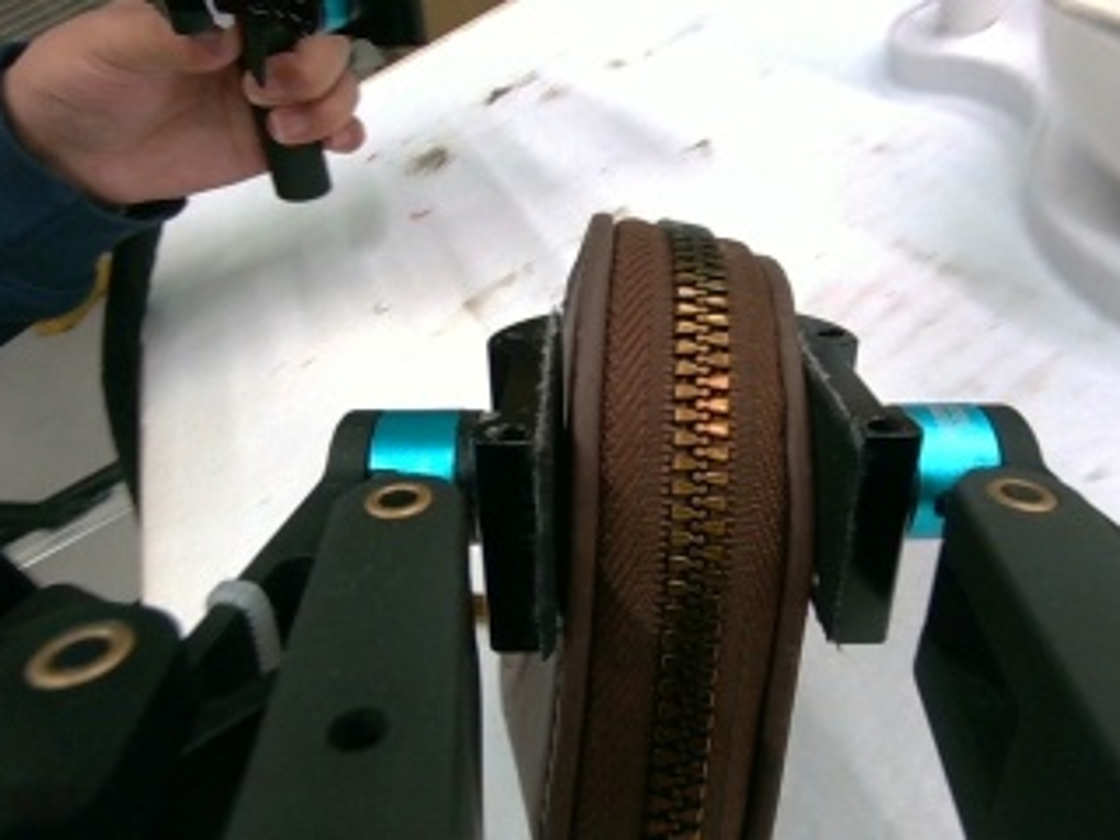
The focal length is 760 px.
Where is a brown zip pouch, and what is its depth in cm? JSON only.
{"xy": [649, 712], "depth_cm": 8.8}
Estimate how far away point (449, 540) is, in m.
0.068
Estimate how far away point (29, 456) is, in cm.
173.2
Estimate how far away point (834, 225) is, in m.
0.252
